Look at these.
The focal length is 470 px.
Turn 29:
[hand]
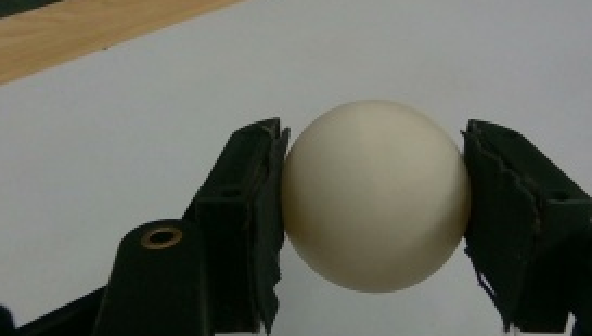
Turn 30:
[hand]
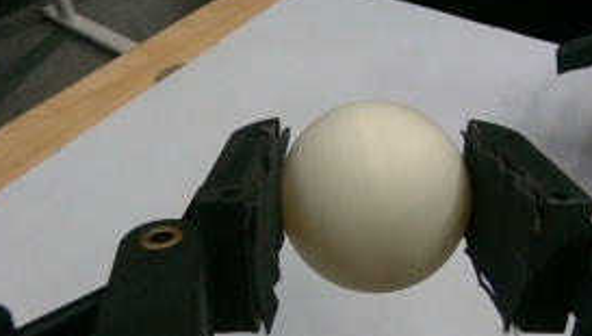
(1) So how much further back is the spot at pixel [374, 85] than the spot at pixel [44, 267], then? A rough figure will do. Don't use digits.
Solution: thirteen centimetres
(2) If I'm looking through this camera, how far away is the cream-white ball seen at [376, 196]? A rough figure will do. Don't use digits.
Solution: nine centimetres
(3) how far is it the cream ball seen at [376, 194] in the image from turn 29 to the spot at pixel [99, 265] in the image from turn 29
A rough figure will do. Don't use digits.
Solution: sixteen centimetres
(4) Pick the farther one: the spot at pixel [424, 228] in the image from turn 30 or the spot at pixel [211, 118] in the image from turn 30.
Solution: the spot at pixel [211, 118] in the image from turn 30
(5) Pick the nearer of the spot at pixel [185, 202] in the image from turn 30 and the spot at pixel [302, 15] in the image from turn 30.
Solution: the spot at pixel [185, 202] in the image from turn 30
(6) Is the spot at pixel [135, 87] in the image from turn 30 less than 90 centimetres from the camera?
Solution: yes
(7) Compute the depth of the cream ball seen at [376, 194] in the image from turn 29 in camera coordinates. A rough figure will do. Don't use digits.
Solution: eight centimetres
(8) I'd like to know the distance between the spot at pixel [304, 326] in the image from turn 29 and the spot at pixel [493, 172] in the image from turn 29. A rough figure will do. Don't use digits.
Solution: thirteen centimetres
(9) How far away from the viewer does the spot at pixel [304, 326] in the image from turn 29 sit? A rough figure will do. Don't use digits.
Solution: nineteen centimetres
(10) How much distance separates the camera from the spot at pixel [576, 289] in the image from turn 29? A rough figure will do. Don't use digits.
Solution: seven centimetres
